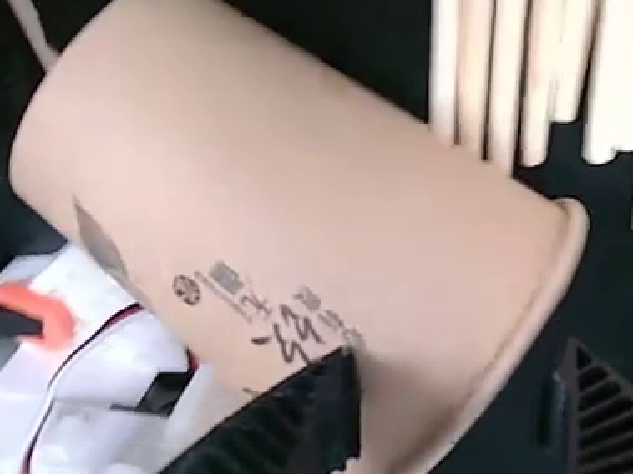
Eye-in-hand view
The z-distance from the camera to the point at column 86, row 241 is 169 millimeters.
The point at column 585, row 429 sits 106 millimeters from the camera.
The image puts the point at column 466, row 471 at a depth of 228 millimeters.
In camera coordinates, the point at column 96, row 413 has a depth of 196 millimeters.
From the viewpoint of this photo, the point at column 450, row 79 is 152 millimeters away.
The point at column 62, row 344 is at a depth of 207 millimeters.
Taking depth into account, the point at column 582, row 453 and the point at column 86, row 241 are 113 millimeters apart.
